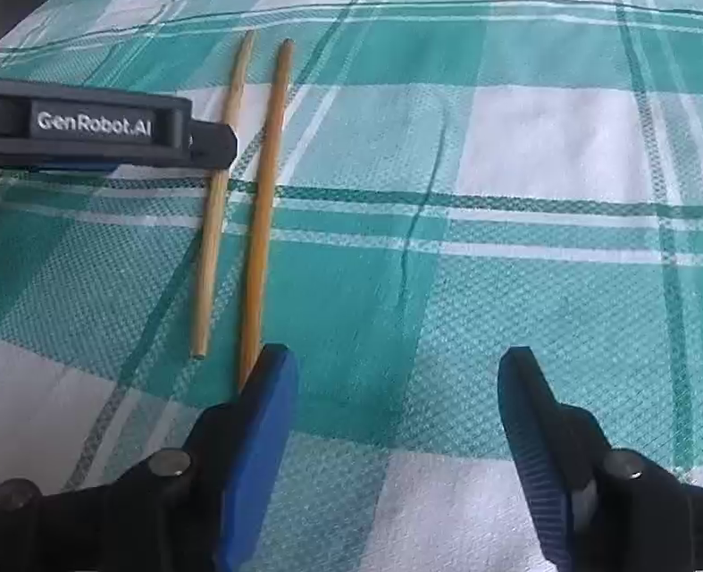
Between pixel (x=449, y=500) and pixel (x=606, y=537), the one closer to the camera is pixel (x=606, y=537).
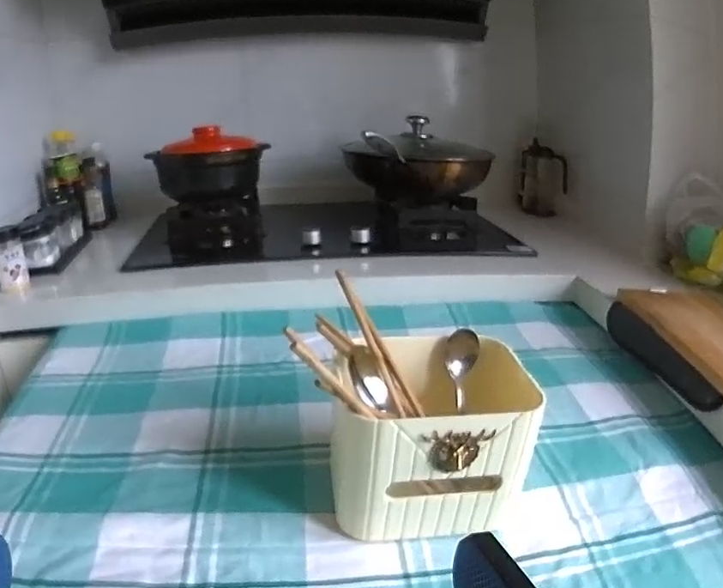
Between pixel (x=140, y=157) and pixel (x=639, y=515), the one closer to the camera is pixel (x=639, y=515).
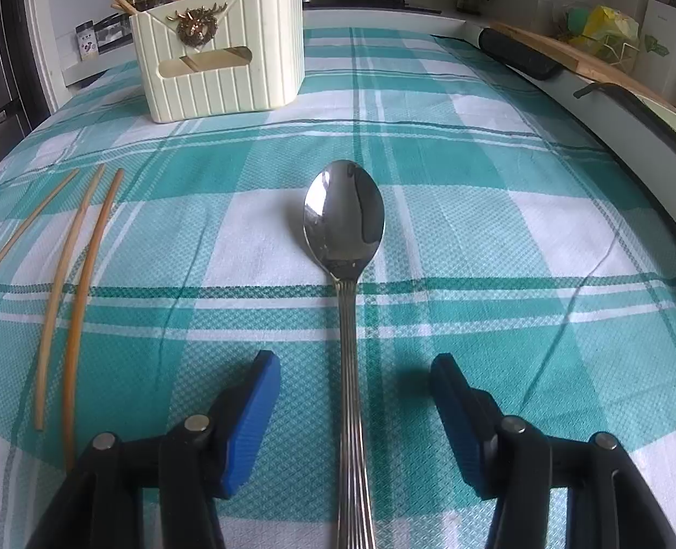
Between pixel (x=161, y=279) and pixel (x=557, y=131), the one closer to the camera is pixel (x=161, y=279).
